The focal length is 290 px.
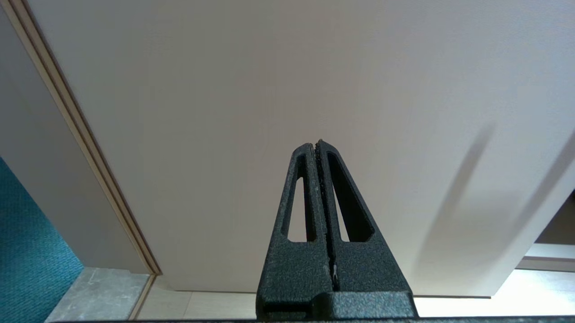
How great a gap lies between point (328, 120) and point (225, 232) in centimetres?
37.5

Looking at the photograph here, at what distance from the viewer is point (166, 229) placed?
0.705m

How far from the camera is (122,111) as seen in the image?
52.2 cm

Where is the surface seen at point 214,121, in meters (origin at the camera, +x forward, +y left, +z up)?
(0.521, 0.130, 0.078)

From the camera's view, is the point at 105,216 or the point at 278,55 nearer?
the point at 278,55

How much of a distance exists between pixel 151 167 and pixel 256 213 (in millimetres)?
239

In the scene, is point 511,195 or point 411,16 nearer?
point 411,16

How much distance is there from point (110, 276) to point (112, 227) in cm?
22.7

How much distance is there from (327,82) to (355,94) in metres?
0.050

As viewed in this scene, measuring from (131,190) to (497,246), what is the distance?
84.9 centimetres

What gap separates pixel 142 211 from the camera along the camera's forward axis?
2.213 feet

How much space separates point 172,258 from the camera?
2.544 feet

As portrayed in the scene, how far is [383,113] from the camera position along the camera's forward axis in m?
0.492

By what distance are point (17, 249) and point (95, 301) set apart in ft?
1.452

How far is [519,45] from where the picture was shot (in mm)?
420

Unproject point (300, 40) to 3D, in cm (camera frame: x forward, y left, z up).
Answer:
(42.9, -1.8, 18.4)

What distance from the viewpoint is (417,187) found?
58.6cm

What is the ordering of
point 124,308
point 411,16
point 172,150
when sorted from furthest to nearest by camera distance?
point 124,308
point 172,150
point 411,16

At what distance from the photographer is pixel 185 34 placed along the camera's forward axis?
43.5 centimetres

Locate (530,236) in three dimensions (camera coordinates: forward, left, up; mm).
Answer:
(659, -553, -163)

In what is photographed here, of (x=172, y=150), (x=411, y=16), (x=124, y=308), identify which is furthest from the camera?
(x=124, y=308)

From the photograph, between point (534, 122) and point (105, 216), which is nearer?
point (534, 122)

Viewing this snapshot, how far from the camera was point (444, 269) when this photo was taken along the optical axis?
29.32 inches
